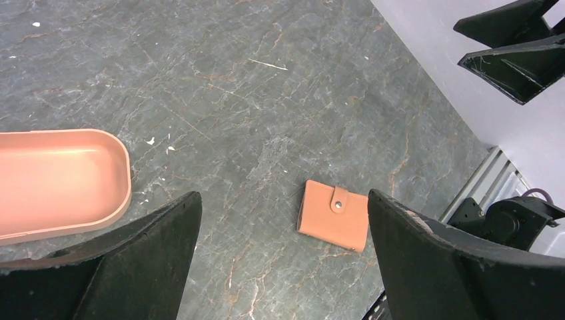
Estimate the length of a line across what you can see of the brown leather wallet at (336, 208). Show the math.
True size ≈ 7.8 cm
Edge pixels: (328, 241), (342, 188)
Size in pixels = √((342 − 328)² + (241 − 188)²) = 55 px
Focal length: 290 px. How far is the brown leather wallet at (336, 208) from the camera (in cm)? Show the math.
Depth = focal length × true size / size in pixels = 290 × 7.8 / 55 = 41.1 cm
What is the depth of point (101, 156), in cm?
32.3
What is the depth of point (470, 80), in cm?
63.9
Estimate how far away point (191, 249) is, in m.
0.133
